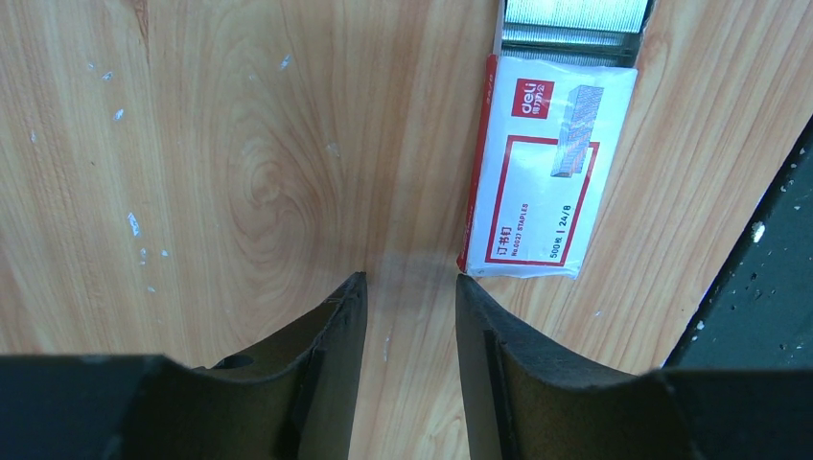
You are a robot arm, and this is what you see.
(1) Compute the lateral displacement of the red-and-white box near (x=554, y=104) from the center of the fingertips.
(A) right 4 cm
(B) left 4 cm
Solution: A
(2) How far does the TCP still need to travel forward to reach the level of the red-and-white box near (x=554, y=104)?
(A) 2 cm
(B) 4 cm
Solution: A
